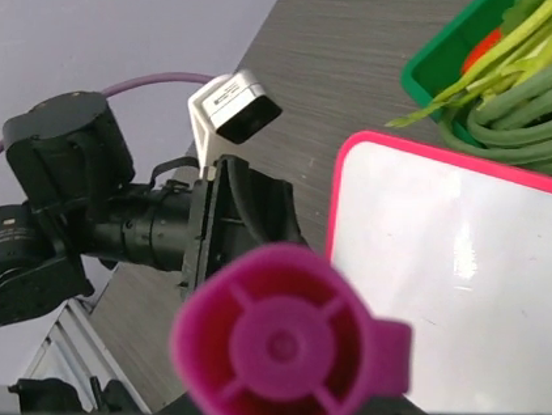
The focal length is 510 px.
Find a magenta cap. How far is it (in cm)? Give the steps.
Position in the image: (279, 352)
Opposite edges: (192, 396), (362, 303)
Apparent size = sqrt((362 - 192)**2 + (396 - 303)**2) = 194 px
Real size ~ 2.5 cm
Distance from the camera = focal length * real size / apparent size = 510 * 2.5 / 194 = 6.6 cm
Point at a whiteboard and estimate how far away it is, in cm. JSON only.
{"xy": [550, 303], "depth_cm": 21.5}
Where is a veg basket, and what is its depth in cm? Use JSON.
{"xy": [433, 68], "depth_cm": 43.1}
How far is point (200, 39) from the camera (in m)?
0.74
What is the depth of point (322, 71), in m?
0.60
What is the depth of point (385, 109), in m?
0.52
